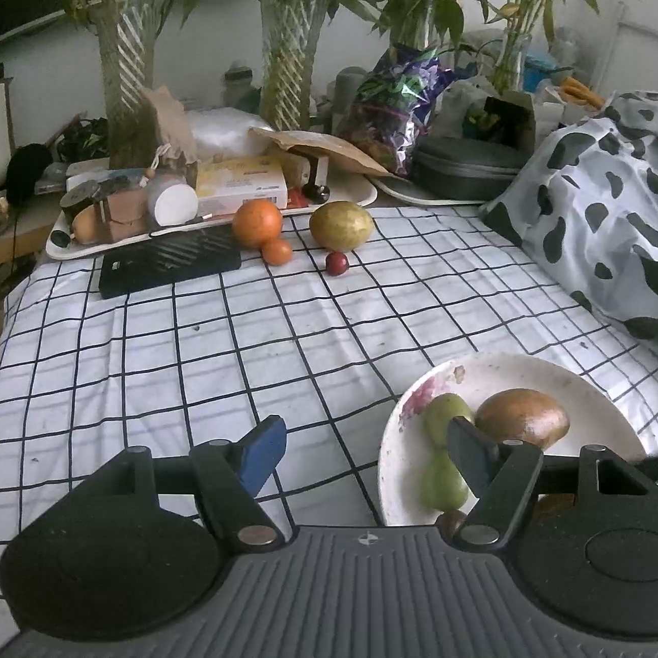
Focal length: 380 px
Query: With the cluttered tray located at (61,242) as the goal, is the required motion of the small orange fruit located at (276,251) to the left or to the right in the image? Return JSON.
Result: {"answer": "left"}
Query: Considering the gripper fingers open to 3.8 in, is the yellow-green fruit located at (340,225) narrow enough to fit between them? Return JSON.
Result: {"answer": true}
Query: the move from the yellow-green fruit located at (340,225) to the small red fruit located at (336,263) in camera left/right, up/down, forward/back? I need it in inches. Count right and down and forward as positive. Return JSON.
Result: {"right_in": -0.1, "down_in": 1.5, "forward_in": -0.1}
